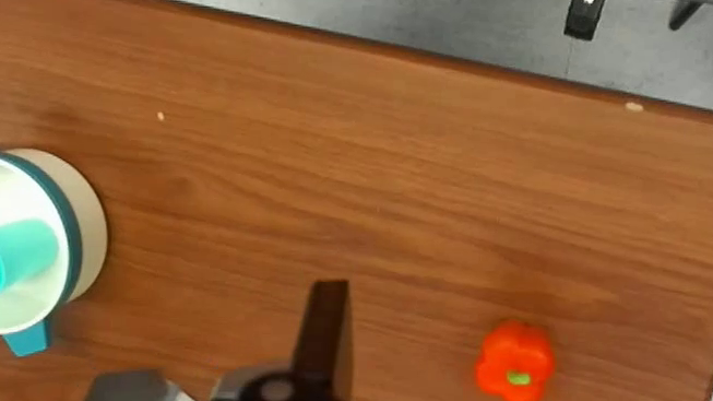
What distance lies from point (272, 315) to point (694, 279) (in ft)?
0.965

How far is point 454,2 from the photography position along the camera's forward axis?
123.3 cm

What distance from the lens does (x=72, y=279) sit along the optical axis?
58.6cm

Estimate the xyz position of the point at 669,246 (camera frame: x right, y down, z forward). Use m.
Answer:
(0.201, 0.029, 0.498)

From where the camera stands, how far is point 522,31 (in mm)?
1208

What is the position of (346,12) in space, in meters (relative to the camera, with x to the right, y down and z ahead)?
(-0.014, -0.298, 1.290)

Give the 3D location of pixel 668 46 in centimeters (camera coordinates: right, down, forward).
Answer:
(45.9, -22.7, 114.7)

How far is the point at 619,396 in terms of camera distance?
20.68 inches

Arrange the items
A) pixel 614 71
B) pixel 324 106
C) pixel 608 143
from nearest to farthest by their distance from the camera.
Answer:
pixel 608 143 → pixel 324 106 → pixel 614 71

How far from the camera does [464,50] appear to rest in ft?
4.065

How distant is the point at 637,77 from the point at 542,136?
738 mm

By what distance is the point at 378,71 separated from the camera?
533 mm

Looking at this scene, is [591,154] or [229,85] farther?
[229,85]

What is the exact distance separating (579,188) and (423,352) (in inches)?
6.26

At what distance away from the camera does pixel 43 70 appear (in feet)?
1.971

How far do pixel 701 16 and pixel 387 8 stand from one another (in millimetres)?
472

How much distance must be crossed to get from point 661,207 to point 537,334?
11.4cm

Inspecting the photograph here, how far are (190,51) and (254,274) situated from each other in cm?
16.2

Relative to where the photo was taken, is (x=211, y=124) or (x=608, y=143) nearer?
(x=608, y=143)

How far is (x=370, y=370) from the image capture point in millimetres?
573

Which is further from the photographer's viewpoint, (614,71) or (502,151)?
(614,71)

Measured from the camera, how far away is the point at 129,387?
114 millimetres

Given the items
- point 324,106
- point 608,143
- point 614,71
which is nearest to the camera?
point 608,143
